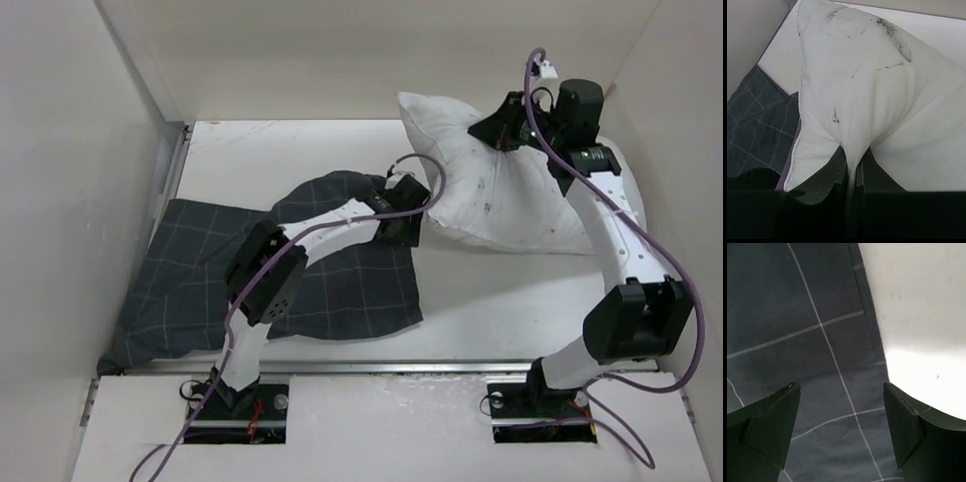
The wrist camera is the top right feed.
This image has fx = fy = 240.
Q1. Depth estimate for the pillow at column 869, row 84, please.
A1. 14.1 centimeters

Q2. Hey, which is nearer the camera, point column 900, row 137 or point column 729, row 105?
A2. point column 900, row 137

Q3. Let me know how far beyond point column 752, row 218 point column 902, row 68 sits along the viewing direction.
A3. 11.7 centimeters

Q4. depth from camera for point column 750, row 27
A4. 85.8 centimeters

Q5. Between the pillow at column 869, row 84 and point column 752, row 218, what's the distance?
A5. 11.6 centimeters

Q6. What's the straight distance from point column 729, row 105 over to point column 902, row 68?
A6. 78.6 centimeters

